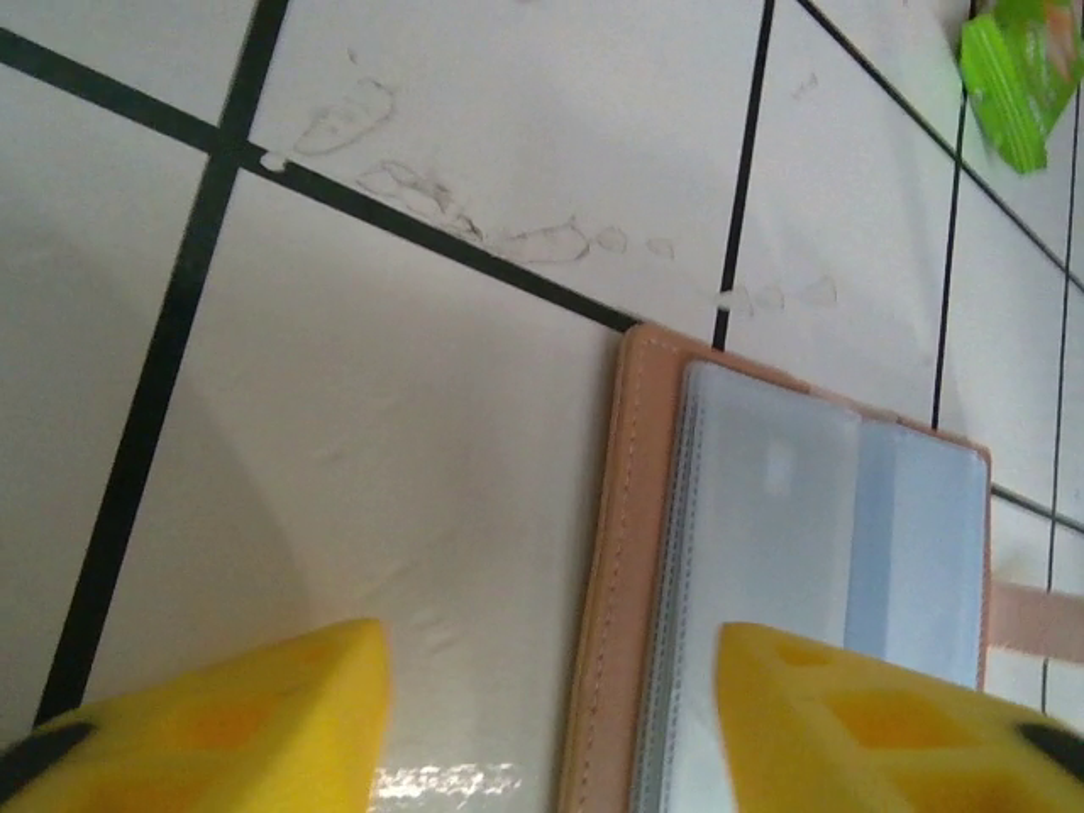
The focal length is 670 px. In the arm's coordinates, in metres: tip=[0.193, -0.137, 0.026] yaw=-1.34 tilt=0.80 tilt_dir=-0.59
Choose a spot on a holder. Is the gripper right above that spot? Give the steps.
Holder: at (796, 561)
Going straight down, the gripper lands at: (479, 626)
Error right in the picture: about 0.073 m
Error up in the picture: about 0.004 m
Picture right, in the arm's axes = (cos(yaw), sin(yaw)) = (cos(-1.34), sin(-1.34)) = (0.229, -0.973)
Picture up, in the arm's axes = (-sin(yaw), cos(yaw)) = (0.973, 0.229)
Move = error right * picture right + error up * picture up = 0.073 * (0.229, -0.973) + 0.004 * (0.973, 0.229) = (0.021, -0.070) m
Goal = tip + move = (0.193, -0.137) + (0.021, -0.070) = (0.214, -0.207) m
Length of the move = sqrt(0.021^2 + (-0.070)^2) = 0.073 m
Lined up (within 0.02 m)? 0.073 >= 0.02, so no
